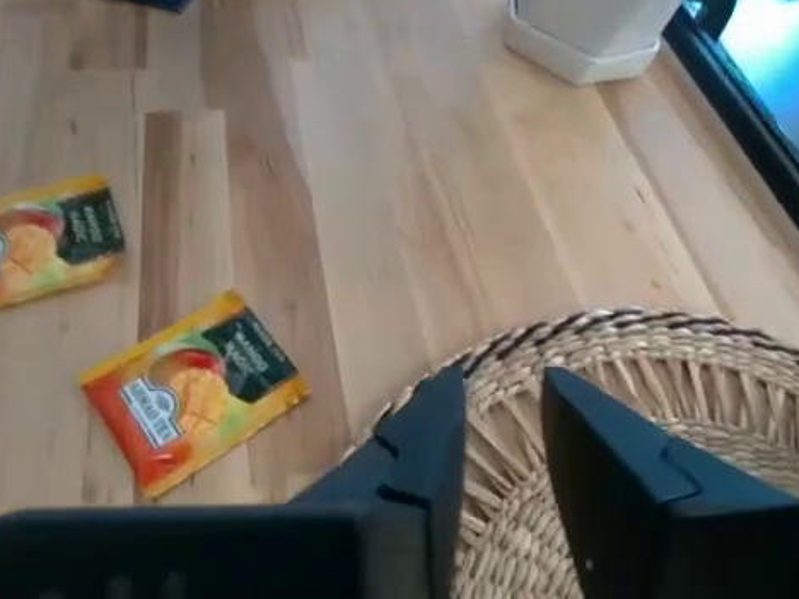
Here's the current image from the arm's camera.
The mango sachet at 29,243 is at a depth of 27 cm.
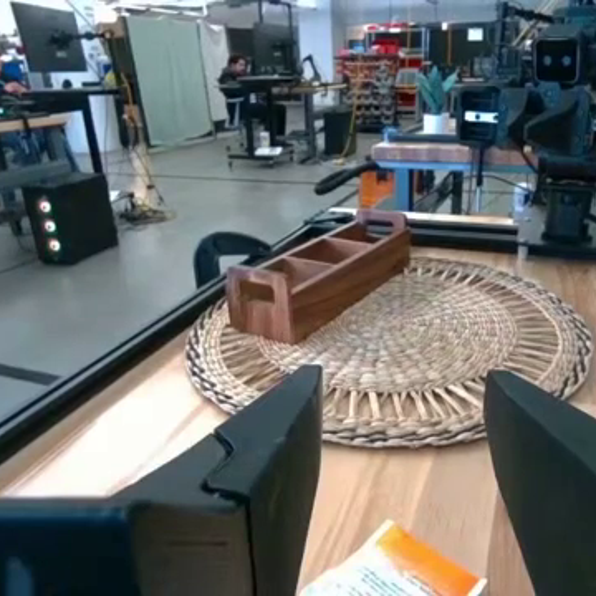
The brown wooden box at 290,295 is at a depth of 47 cm.
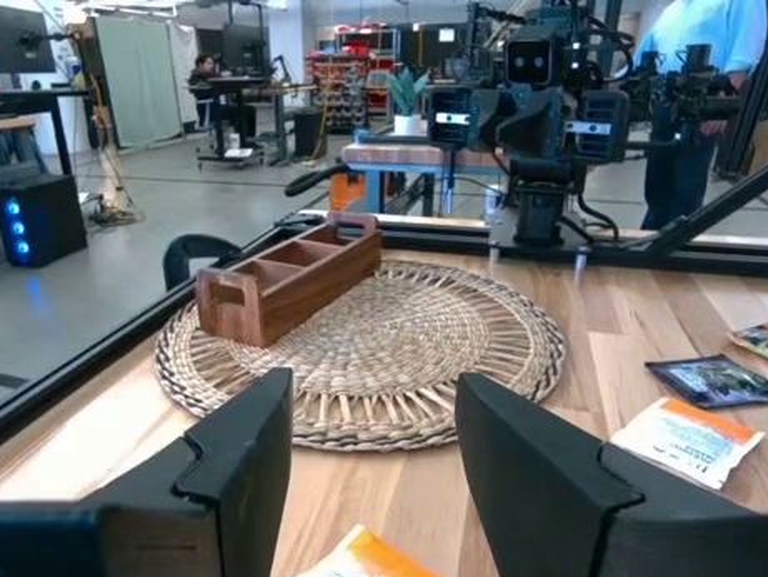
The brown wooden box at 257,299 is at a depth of 47 cm.
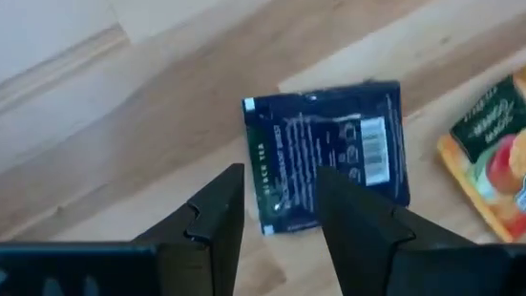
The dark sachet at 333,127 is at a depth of 14 cm.
